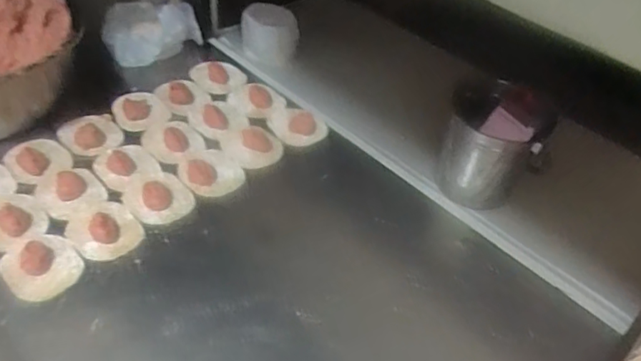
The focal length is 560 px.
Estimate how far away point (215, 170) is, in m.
0.72
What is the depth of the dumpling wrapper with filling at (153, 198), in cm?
69.3
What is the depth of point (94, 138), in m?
0.75
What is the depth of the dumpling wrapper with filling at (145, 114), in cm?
81.3
